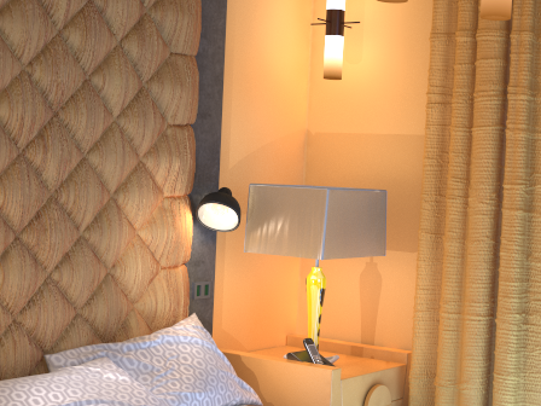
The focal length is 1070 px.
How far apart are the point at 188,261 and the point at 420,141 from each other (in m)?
1.21

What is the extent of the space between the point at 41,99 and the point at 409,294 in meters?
1.96

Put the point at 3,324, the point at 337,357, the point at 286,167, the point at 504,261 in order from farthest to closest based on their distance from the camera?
1. the point at 286,167
2. the point at 337,357
3. the point at 504,261
4. the point at 3,324

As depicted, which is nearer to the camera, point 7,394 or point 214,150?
point 7,394

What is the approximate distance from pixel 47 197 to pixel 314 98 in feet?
5.73

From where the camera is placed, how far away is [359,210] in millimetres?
4601

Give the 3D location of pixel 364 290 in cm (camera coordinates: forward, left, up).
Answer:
(511, -45, -42)

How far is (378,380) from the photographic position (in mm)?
4662

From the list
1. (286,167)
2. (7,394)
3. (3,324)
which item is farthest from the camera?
(286,167)

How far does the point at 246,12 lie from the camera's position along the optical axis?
4912mm

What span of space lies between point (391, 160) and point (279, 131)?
1.84 feet

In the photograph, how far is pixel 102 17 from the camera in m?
4.13

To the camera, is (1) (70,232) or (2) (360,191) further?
(2) (360,191)

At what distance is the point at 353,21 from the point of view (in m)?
5.16

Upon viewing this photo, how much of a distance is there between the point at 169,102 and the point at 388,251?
1304 mm

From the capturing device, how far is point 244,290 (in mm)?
5005

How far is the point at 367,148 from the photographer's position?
5.10 meters

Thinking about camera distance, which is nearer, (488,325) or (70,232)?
(70,232)

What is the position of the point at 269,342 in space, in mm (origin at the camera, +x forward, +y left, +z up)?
(5180, 1, -672)

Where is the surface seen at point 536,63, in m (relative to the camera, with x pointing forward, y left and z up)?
(4.42, -1.12, 0.59)

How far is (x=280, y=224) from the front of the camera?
4.55m

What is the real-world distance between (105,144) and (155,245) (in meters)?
0.49

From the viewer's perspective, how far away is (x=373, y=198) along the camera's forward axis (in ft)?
15.4
